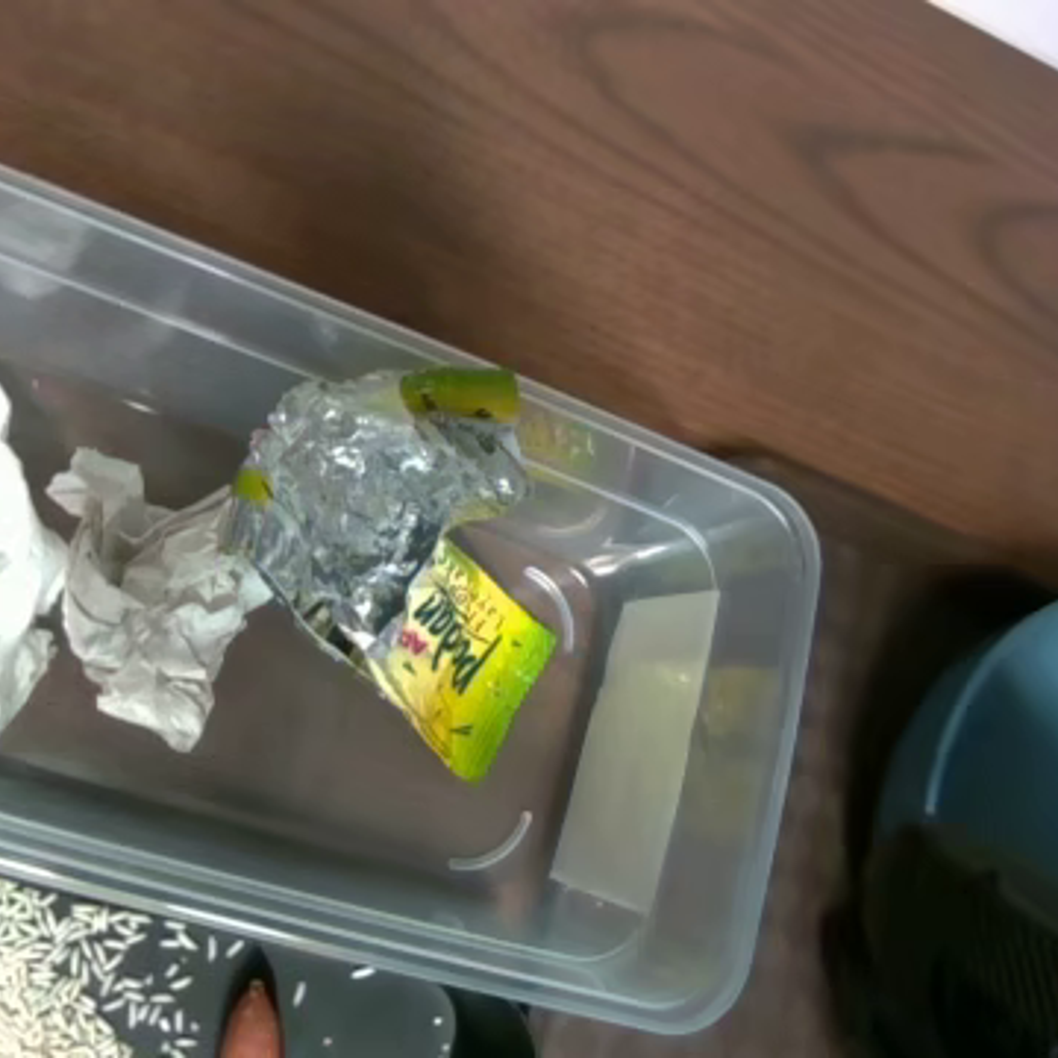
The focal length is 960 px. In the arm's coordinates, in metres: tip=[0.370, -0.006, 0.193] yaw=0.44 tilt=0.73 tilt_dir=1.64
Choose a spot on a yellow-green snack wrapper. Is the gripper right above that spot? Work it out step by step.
Yellow-green snack wrapper: at (465, 650)
Going straight down, the gripper lands at: (200, 778)
Error right in the image ≈ 0.077 m
Error up in the image ≈ 0.039 m
Image right, in the arm's axes = (cos(yaw), sin(yaw)) = (cos(0.44), sin(0.44)) = (0.905, 0.426)
Image up, in the arm's axes = (-sin(yaw), cos(yaw)) = (-0.426, 0.905)
Move = error right × image right + error up × image up = 0.077 × (0.905, 0.426) + 0.039 × (-0.426, 0.905) = (0.053, 0.068) m
Goal = tip + move = (0.370, -0.006) + (0.053, 0.068) = (0.423, 0.062) m
Length of the move = √(0.053² + 0.068²) = 0.086 m
Lined up (within 0.02 m)? 0.086 ≥ 0.02, so no
